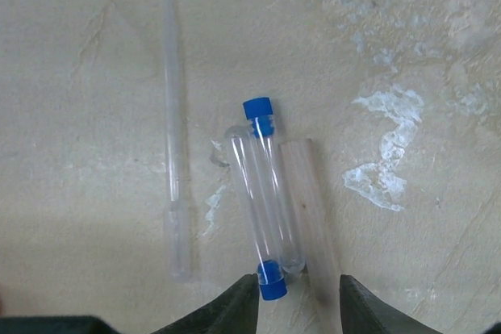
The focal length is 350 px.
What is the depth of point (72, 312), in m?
0.18
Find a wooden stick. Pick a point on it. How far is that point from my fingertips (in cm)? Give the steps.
Where the fingertips would meet: pixel (298, 283), depth ≈ 14.6 cm
Wooden stick: pixel (298, 148), depth ≈ 17.0 cm
Forward = object depth - fingertip depth = 17.0 - 14.6 = 2.4 cm
Right of the fingertips ≈ 0.0 cm
Down from the fingertips ≈ -5.9 cm
Distance = √(forward² + right² + down²) = √(2.4² + 0.0² + (-5.9)²) = 6.4 cm
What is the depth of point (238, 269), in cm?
17.8
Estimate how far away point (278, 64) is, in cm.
16.6
